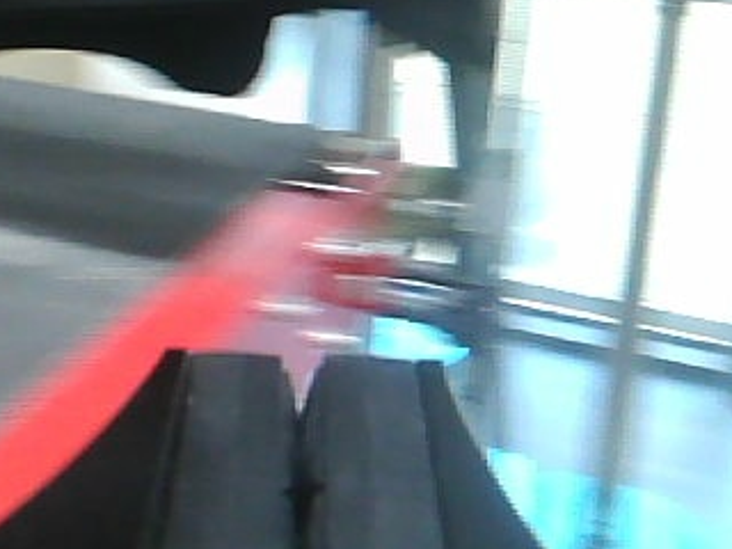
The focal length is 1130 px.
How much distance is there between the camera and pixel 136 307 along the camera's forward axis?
1.578 feet

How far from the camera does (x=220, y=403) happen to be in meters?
0.104

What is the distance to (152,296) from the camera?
0.494 m

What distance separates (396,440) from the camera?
0.100m

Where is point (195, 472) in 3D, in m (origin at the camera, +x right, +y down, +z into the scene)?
(-0.014, 0.016, 0.093)

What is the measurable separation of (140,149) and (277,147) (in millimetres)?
92

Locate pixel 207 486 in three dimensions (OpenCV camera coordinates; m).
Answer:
(-0.013, 0.017, 0.091)

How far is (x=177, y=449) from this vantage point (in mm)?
97

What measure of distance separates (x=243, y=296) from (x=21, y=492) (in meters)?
0.194

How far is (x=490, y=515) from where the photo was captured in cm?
9.4

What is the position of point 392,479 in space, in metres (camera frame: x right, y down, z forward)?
(0.002, 0.017, 0.095)

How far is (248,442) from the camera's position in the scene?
0.098m

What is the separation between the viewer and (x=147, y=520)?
0.284ft

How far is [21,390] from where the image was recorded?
403 millimetres

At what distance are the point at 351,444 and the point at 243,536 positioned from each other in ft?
0.053
